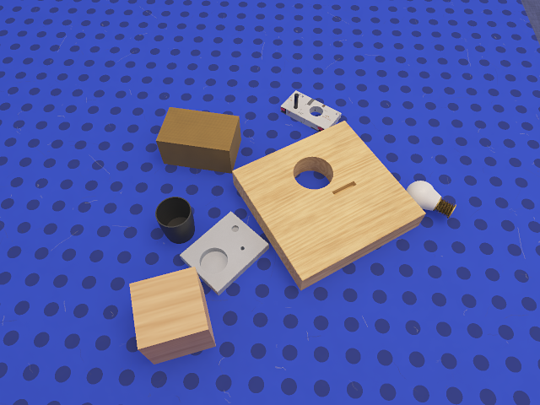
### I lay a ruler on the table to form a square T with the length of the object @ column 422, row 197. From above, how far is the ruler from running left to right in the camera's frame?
55 degrees

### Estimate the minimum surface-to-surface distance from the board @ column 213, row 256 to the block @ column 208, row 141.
2.1 inches

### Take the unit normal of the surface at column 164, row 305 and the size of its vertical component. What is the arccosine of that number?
0 degrees

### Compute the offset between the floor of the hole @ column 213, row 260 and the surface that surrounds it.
0.3 inches

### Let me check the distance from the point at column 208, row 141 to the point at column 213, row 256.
4.8 inches

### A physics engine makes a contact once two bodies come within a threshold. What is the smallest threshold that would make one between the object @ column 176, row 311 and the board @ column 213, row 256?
0.2 inches

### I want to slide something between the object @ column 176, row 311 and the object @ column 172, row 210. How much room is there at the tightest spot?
2.0 inches

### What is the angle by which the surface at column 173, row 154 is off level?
90 degrees

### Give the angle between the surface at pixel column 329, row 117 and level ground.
1 degree

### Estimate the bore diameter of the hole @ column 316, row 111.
0.7 inches

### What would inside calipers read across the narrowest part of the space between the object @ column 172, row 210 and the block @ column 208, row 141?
2.5 inches

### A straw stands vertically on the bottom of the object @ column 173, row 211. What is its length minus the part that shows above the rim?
1.4 inches

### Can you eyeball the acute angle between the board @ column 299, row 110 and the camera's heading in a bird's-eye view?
54 degrees

